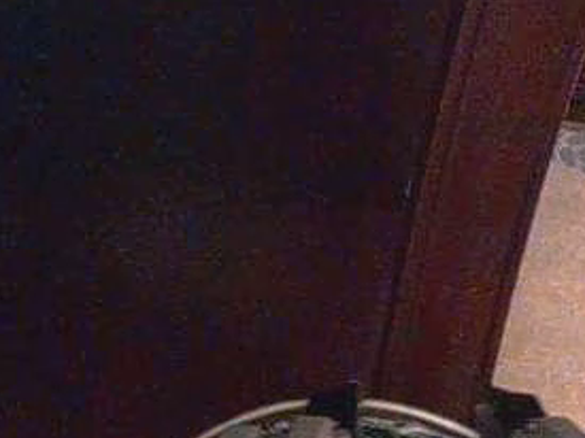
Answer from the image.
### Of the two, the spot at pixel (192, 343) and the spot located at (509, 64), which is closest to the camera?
spot located at (509, 64)

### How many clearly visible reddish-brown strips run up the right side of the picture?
There is one wide reddish-brown strip.

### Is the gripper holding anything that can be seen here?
No held object can be seen in this view.

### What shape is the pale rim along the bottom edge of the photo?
It is curved, like an arc of a circle.

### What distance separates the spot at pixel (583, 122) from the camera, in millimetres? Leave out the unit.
1275

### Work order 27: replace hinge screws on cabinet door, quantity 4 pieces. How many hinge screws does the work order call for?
It calls for 4 pieces.

